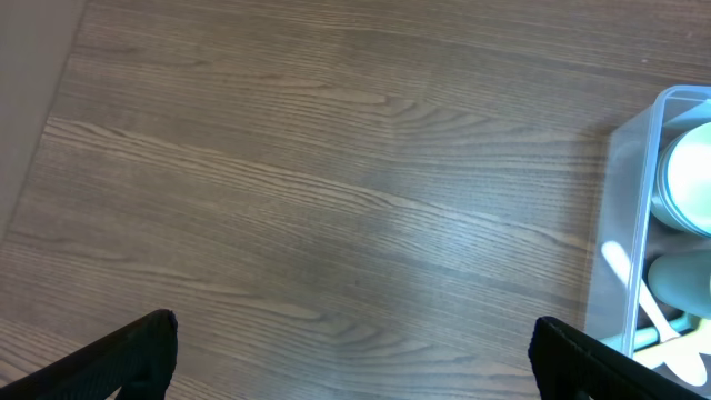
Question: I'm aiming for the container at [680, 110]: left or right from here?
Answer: Right.

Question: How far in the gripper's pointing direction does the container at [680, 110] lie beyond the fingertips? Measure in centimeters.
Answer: About 29.3 cm.

